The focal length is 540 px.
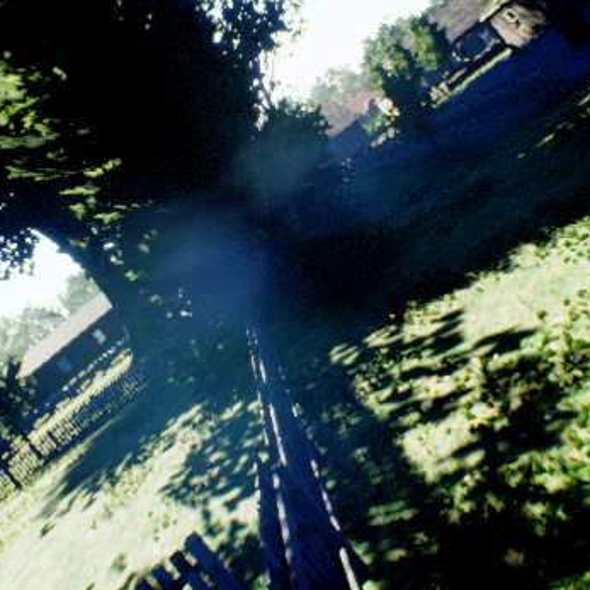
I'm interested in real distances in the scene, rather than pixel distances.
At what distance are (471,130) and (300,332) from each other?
526 inches

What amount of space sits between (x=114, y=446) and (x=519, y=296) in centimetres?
1486

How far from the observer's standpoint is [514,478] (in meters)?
5.24

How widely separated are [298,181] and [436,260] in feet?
13.9

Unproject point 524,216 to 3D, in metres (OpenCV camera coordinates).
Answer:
(4.14, -1.49, 10.23)

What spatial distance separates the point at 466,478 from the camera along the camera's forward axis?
558 cm

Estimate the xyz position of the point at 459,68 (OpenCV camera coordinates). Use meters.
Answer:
(17.58, -24.36, 57.04)

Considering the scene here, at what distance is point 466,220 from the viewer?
12.5 meters

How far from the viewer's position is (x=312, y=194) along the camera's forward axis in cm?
1401

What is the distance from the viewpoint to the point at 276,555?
383 cm

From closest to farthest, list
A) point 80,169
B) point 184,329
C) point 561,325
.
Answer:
point 561,325
point 80,169
point 184,329

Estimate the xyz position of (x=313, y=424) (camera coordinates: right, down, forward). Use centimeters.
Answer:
(25, 197, 908)

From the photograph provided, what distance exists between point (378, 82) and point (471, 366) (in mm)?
58897

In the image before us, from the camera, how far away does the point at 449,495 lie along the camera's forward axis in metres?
5.56

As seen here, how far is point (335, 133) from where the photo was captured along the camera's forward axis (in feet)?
216

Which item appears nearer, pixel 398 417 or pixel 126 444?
pixel 398 417

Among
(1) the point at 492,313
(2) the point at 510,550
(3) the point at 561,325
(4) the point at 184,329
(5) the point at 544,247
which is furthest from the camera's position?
(4) the point at 184,329

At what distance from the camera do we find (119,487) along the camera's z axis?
13.9 meters

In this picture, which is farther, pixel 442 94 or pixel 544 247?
pixel 442 94

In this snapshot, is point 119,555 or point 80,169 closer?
point 119,555

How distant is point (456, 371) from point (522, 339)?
918mm

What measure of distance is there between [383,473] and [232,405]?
690 cm

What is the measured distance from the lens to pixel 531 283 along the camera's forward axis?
796 cm
